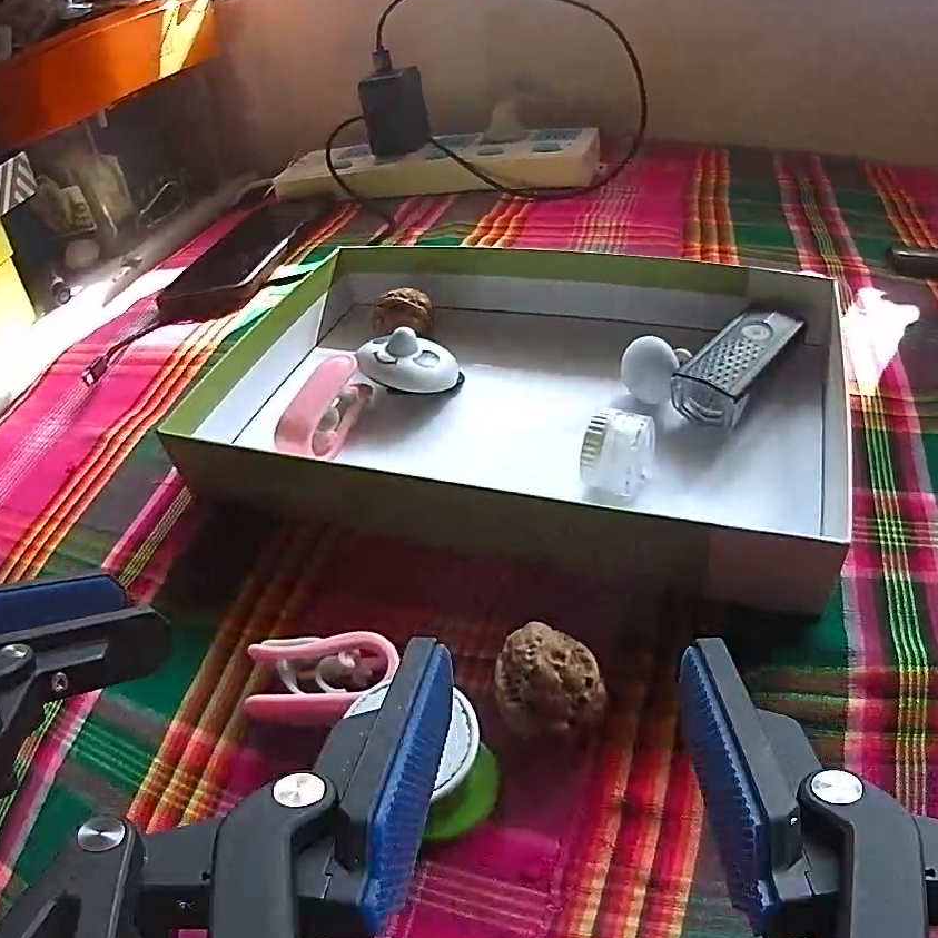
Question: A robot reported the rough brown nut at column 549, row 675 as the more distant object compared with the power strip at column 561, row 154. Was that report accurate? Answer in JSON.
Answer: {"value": "no"}

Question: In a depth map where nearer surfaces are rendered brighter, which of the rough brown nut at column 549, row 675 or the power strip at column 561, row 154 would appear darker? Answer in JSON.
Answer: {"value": "the power strip"}

